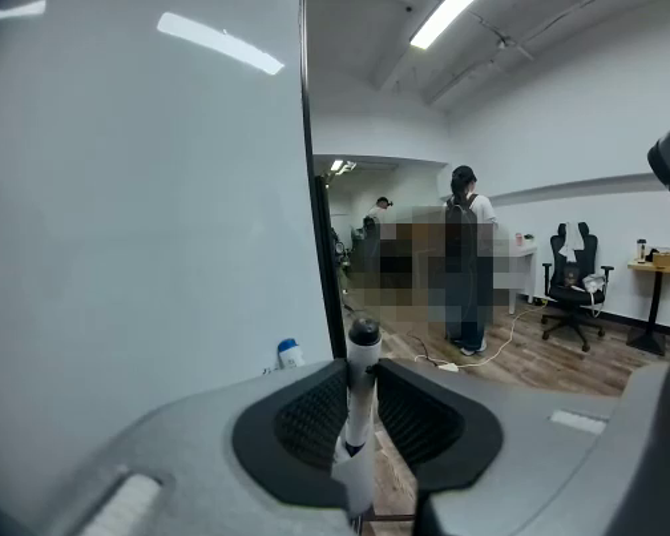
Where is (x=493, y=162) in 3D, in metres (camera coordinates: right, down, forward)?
(2.192, -1.484, 2.075)

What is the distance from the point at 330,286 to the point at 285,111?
23.8 centimetres

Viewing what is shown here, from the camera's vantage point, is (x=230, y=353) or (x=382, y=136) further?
(x=382, y=136)

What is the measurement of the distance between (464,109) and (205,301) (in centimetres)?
389.4

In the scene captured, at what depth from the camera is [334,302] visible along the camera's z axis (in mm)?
311

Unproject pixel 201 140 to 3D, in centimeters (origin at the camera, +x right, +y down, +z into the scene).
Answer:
(-7.2, -6.6, 8.6)

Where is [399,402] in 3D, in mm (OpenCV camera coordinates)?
(29, 64, 82)

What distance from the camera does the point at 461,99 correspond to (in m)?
2.192

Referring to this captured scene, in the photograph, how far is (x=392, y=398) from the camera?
8.8 cm

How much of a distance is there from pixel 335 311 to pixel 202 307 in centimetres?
23.9

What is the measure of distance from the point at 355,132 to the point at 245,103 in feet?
9.227

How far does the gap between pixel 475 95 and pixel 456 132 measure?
0.682m

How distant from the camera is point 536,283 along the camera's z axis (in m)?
1.831

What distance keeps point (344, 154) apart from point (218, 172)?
106.12 inches

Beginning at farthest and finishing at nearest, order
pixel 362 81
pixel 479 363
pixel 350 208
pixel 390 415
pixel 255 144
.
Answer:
pixel 350 208 > pixel 362 81 > pixel 479 363 > pixel 255 144 > pixel 390 415

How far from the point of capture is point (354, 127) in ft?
7.632

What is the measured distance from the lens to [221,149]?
0.334ft

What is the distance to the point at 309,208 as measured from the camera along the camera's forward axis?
258mm

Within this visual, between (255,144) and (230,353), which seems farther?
(255,144)

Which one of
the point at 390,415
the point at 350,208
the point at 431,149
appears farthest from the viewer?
the point at 350,208

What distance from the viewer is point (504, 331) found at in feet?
5.188

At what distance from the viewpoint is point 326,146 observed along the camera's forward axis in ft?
7.570

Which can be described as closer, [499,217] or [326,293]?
[326,293]
